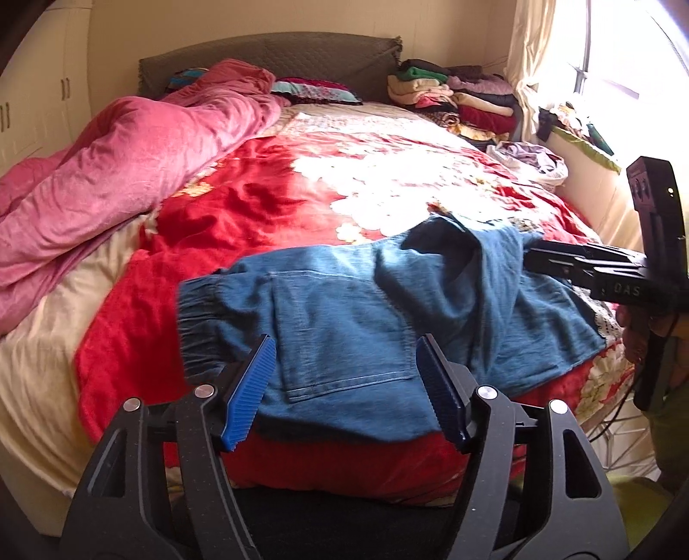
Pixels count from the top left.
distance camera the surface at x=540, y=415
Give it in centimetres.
6.0 centimetres
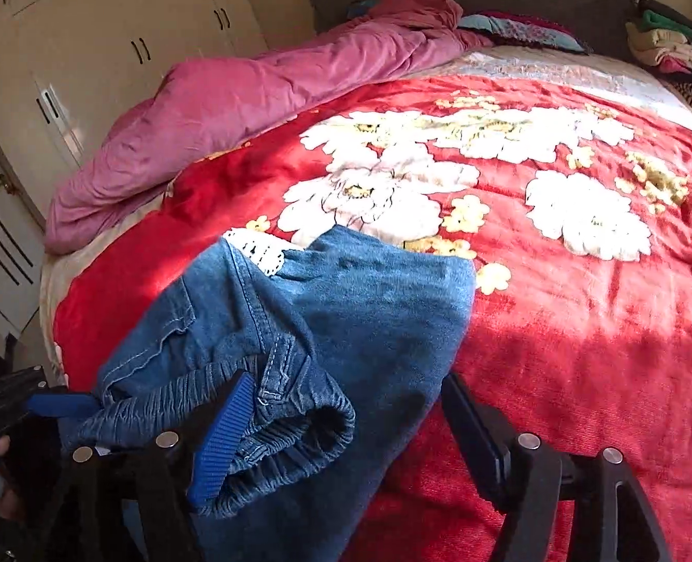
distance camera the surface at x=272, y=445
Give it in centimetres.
10.7 centimetres
